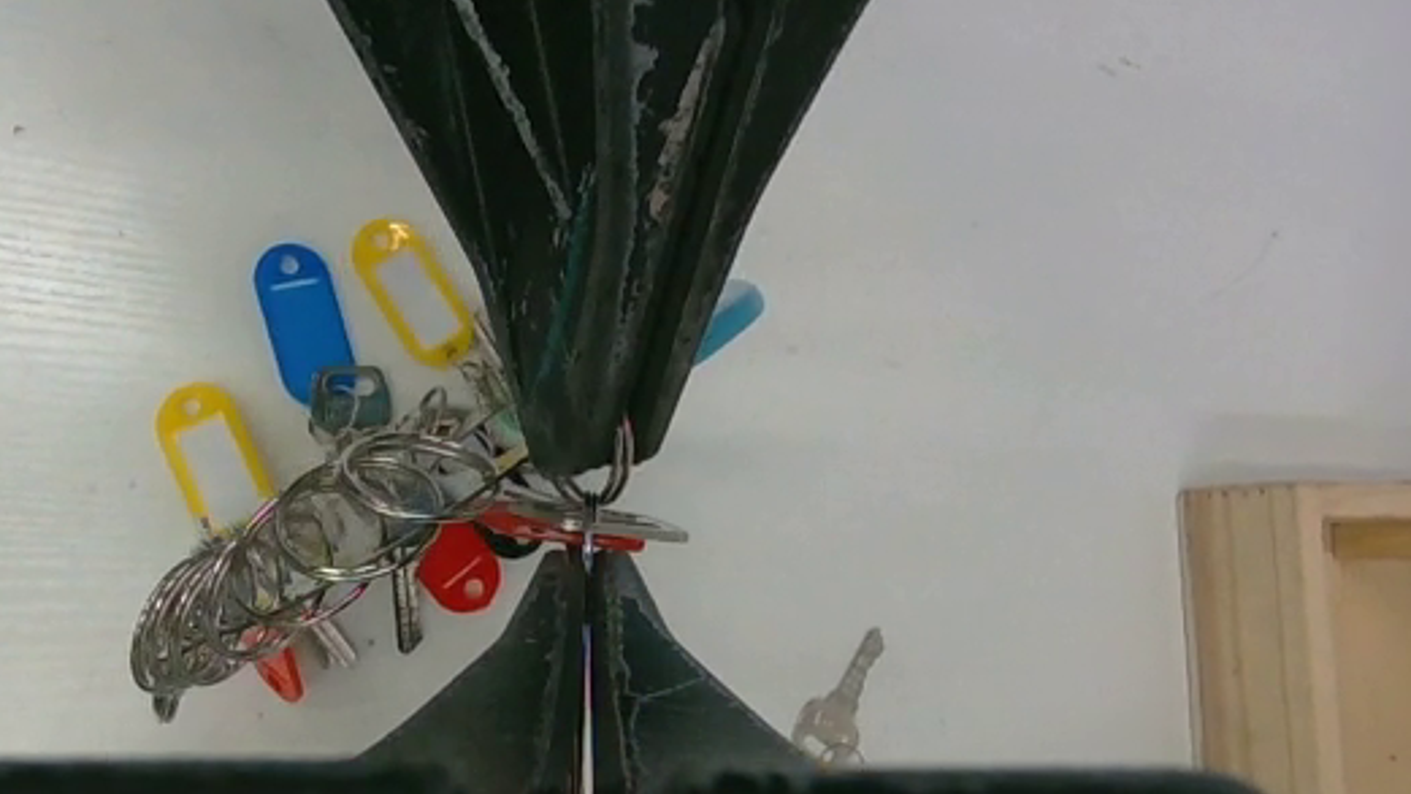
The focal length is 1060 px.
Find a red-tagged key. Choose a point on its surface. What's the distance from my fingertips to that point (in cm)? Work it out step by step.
Where the fingertips would meet: at (590, 570), depth ≈ 14.9 cm
Red-tagged key: at (456, 570), depth ≈ 31.3 cm
Ahead = object depth − fingertip depth = 31.3 − 14.9 = 16.4 cm
Right of the fingertips ≈ -4.2 cm
Down from the fingertips ≈ 1.8 cm
Distance = √(ahead² + right² + down²) = √(16.4² + (-4.2)² + 1.8²) = 17.0 cm
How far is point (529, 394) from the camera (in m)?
0.136
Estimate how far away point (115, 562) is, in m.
0.281
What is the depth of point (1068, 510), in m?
0.421
